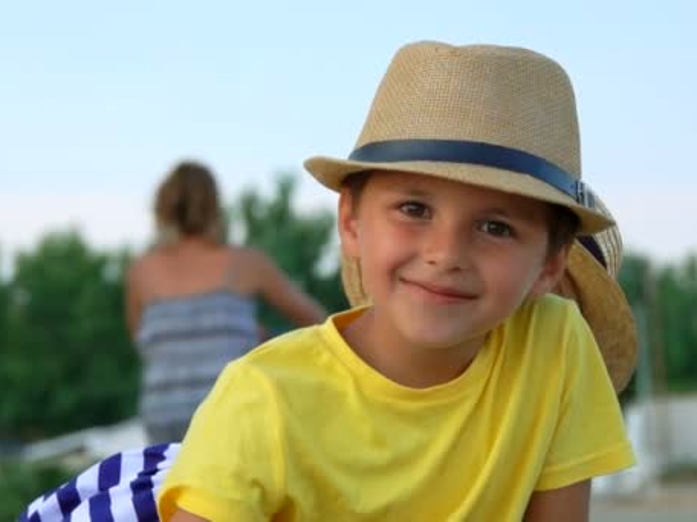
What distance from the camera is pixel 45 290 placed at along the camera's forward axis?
2281 inches

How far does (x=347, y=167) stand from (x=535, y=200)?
11.3 inches

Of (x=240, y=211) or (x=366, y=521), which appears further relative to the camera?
(x=240, y=211)

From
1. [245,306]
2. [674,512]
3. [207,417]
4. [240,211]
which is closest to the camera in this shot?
[207,417]

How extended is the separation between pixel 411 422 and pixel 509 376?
0.22m

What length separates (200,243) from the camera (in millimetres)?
6653

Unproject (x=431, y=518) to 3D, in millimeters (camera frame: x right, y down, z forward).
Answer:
(125, 388, 2522)

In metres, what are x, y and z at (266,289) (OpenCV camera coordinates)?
(-0.32, 0.11, 6.56)

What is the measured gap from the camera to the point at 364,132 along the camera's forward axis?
103 inches

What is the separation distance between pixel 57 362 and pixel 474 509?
5665cm

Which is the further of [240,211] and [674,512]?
[240,211]

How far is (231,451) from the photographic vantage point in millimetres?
2267

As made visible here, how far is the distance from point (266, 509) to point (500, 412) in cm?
47

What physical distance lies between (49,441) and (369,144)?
57171 mm

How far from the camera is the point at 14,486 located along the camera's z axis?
653cm

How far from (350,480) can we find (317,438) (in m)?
0.09

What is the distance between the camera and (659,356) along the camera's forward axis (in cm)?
5127

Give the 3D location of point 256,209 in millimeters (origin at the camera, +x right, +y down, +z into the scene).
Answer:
(-2470, -1368, 44803)

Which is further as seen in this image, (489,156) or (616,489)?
(616,489)

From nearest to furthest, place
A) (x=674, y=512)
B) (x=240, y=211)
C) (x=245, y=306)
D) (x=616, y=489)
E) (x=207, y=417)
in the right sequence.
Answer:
(x=207, y=417), (x=245, y=306), (x=674, y=512), (x=616, y=489), (x=240, y=211)

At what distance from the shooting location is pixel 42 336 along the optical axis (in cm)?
5803

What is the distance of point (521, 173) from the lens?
2459 mm

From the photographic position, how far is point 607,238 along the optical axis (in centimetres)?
316
